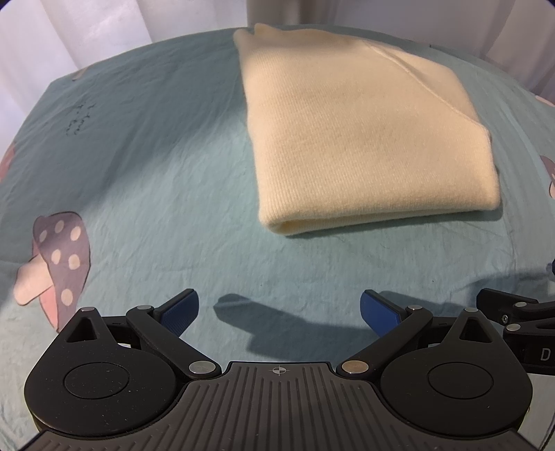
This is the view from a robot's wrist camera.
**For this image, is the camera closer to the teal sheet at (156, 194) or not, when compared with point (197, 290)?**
no

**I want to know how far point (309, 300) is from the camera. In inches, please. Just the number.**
6.0

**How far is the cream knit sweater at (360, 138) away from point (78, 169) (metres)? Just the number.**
0.266

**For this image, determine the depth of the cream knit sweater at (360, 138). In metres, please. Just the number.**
0.156

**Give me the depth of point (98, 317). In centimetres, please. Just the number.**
7.5

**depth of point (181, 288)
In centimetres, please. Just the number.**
15.5

